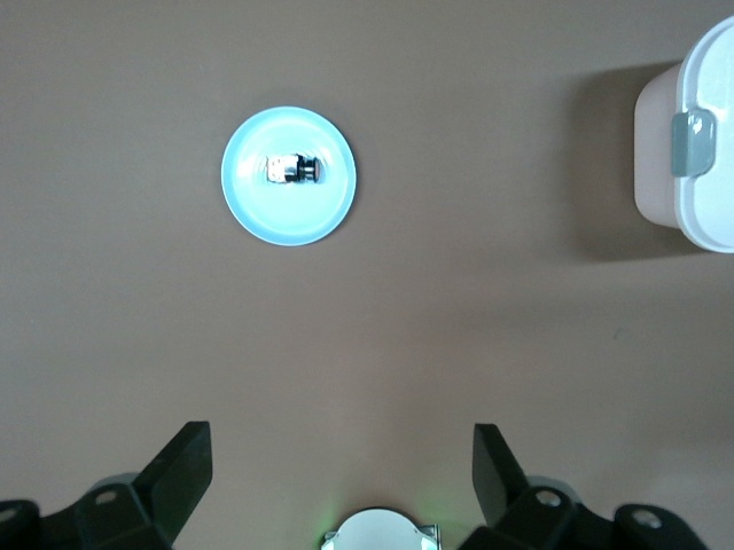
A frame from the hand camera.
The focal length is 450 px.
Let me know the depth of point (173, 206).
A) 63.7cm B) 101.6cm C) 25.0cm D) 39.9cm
A)
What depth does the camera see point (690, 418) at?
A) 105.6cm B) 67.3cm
B)
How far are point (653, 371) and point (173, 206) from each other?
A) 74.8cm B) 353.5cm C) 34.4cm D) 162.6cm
A)
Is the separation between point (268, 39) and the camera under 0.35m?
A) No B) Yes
A)
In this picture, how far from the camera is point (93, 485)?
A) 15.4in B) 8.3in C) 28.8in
C)
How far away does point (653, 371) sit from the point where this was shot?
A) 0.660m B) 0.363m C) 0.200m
A)
